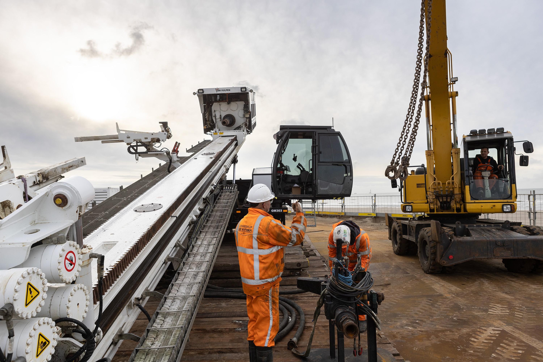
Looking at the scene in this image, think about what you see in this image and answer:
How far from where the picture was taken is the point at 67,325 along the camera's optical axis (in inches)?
79.0

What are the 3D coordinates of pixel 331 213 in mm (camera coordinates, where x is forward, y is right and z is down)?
(23703, 4370, 2326)

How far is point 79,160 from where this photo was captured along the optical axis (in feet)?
9.09

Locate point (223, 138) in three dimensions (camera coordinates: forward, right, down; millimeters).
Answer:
(8805, -1297, -1141)

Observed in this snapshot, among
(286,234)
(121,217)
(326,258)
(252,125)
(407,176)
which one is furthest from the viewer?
(252,125)

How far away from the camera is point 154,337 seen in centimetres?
280

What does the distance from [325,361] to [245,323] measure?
4.12ft

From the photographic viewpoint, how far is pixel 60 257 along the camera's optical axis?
1.88 metres

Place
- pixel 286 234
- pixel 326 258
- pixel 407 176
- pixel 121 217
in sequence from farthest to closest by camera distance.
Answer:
pixel 326 258 → pixel 407 176 → pixel 121 217 → pixel 286 234

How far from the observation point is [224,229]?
4.64 meters

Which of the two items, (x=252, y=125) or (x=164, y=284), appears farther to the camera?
(x=252, y=125)

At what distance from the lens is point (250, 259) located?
3.08 m

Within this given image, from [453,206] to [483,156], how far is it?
131cm

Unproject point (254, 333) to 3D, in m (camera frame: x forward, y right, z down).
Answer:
(3.01, -0.16, 1.40)

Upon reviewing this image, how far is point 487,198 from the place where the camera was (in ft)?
24.0

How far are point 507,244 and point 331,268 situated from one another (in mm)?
4888

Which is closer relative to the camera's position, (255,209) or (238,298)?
(255,209)

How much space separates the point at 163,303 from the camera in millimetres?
3184

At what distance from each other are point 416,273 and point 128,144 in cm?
676

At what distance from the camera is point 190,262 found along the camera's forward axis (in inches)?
151

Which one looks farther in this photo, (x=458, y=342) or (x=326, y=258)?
(x=326, y=258)

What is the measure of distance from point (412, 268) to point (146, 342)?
7.06 m

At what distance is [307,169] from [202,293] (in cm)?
376
